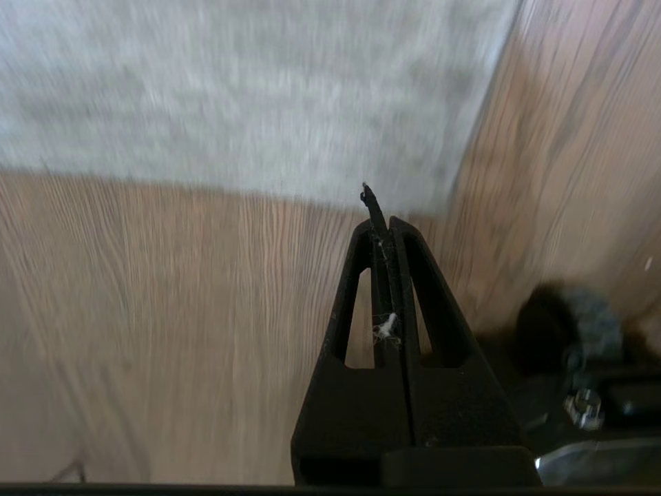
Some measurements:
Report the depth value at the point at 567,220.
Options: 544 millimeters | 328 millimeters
544 millimeters
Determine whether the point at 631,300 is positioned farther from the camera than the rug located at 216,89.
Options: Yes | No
Yes
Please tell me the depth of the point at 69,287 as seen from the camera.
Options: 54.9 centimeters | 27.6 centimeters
54.9 centimeters
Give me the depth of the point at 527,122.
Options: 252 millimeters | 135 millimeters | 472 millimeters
472 millimeters
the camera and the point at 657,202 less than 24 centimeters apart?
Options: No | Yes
No
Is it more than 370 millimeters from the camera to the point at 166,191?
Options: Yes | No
Yes
